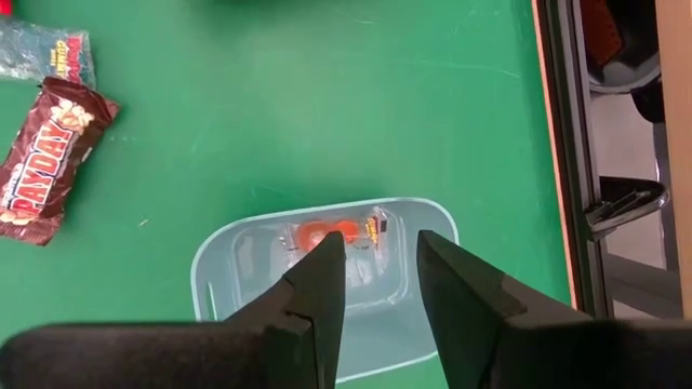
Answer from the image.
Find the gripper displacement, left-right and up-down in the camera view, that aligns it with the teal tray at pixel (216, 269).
I'd say 0.088 m to the left and 0.062 m down.
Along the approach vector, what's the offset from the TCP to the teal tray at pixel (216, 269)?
About 0.086 m along the axis.
